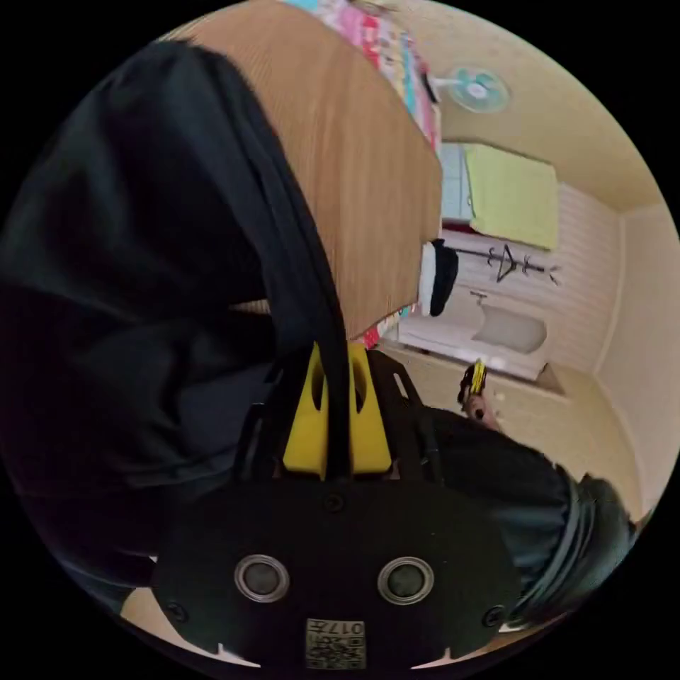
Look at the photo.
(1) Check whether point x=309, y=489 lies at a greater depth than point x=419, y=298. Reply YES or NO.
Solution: NO
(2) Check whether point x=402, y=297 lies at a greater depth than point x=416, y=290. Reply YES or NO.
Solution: NO
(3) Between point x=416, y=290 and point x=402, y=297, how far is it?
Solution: That's roughly 6.8 inches.
